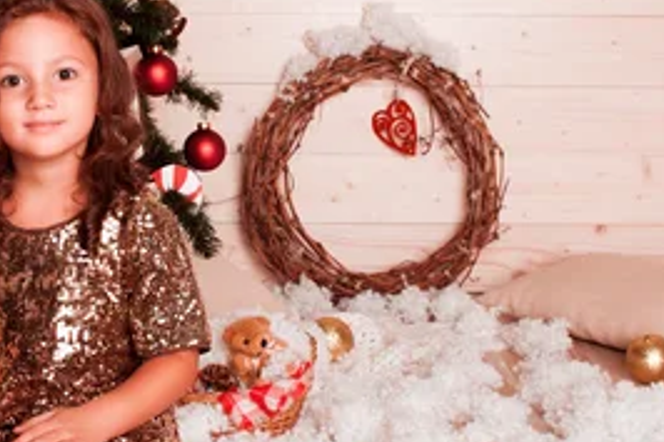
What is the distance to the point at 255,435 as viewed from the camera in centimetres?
214

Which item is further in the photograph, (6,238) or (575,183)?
(575,183)

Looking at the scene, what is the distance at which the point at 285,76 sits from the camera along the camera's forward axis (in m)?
3.08

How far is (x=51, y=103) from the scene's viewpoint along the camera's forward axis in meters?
1.69

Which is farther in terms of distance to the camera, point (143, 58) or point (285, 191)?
point (285, 191)

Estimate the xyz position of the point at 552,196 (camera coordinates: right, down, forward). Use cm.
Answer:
(46, -5, 320)

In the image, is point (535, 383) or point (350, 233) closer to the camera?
point (535, 383)

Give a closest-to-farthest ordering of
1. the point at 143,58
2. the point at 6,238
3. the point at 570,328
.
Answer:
1. the point at 6,238
2. the point at 143,58
3. the point at 570,328

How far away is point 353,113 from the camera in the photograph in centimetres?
311

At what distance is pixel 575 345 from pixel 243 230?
2.38ft

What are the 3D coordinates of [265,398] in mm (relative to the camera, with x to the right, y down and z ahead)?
(-96, 257, 2150)

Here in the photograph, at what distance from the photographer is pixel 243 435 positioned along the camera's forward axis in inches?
83.6

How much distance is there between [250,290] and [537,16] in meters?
0.92

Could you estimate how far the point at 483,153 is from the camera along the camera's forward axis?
3.09m

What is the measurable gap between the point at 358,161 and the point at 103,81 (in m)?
1.40

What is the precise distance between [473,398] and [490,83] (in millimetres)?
961

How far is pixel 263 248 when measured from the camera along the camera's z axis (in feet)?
10.1

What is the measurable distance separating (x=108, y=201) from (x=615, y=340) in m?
1.34

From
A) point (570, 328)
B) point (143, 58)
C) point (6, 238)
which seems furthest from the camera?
point (570, 328)

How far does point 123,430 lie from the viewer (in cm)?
171

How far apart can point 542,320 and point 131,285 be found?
133cm

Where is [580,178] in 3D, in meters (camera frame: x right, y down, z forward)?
(0.52, -0.09, 3.20)

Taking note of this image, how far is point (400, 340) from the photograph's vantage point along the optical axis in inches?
106
